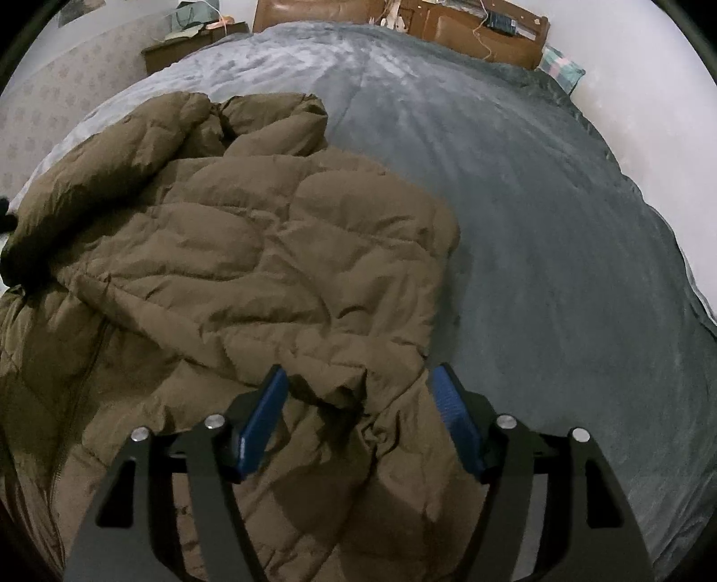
Give the depth of the large brown puffer jacket at (251, 250) relative to the camera. Measure in cm. Tell me briefly.

About 17.1 cm from the camera.

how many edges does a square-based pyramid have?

eight edges

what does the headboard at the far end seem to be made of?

it looks like wood with brown, leather-like padded panels.

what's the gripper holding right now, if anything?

nothing, its jaws are open

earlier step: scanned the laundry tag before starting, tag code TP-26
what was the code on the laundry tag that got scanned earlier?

the laundry tag code was TP-26.

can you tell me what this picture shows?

a brown quilted jacket is spread on a bed with a grey-blue cover, partly folded over, with an open two-fingered gripper above it.

How distant is the spot at (218, 408) from the grey-blue bed cover at (537, 223)? Measure in cm. Tell me briefly.

The distance is about 39.7 cm.

